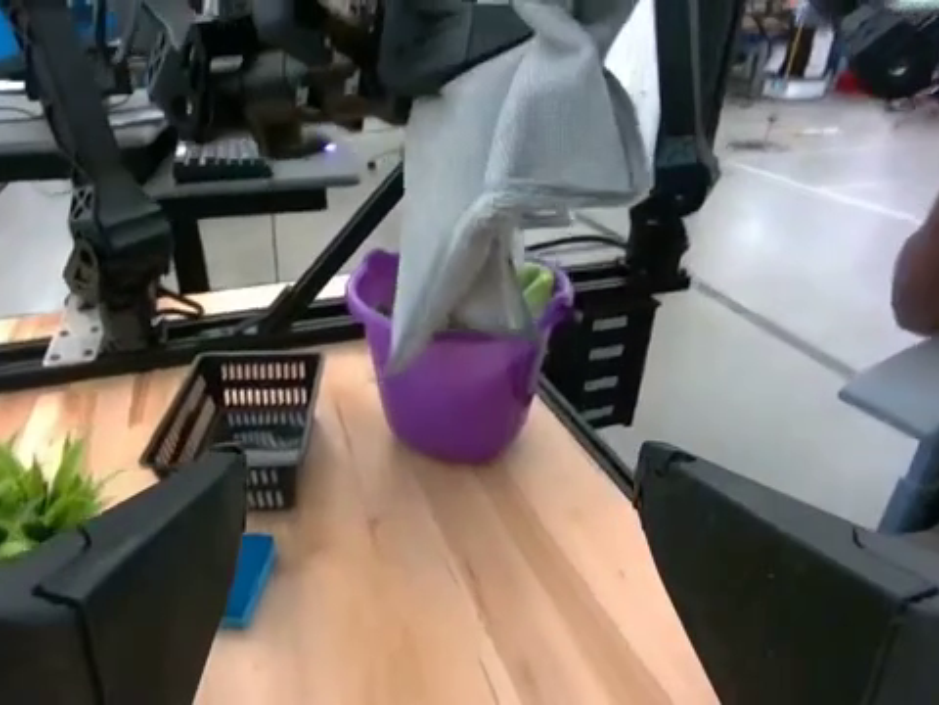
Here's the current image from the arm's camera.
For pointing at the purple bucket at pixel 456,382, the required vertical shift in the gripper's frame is down.
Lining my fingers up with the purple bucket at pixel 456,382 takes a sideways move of 3.6 centimetres to the right.
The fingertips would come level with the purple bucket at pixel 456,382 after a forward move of 31.8 centimetres.
